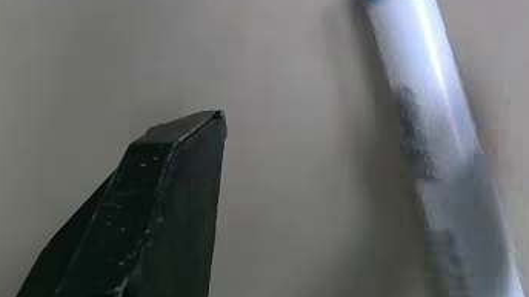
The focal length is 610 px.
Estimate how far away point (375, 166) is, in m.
0.124
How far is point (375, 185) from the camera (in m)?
0.123
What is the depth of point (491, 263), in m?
0.107
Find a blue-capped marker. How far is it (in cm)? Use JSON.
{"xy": [442, 165], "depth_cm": 11.2}
